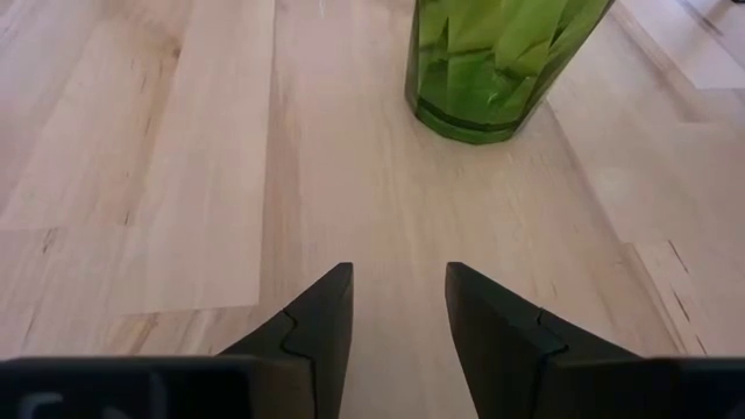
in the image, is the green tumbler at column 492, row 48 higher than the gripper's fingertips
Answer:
yes
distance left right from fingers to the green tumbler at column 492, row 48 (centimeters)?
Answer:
right by 3.3 cm
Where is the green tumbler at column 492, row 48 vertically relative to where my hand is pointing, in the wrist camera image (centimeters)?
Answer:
up by 6.3 cm
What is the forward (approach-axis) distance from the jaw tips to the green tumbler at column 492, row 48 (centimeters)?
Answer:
about 4.9 cm
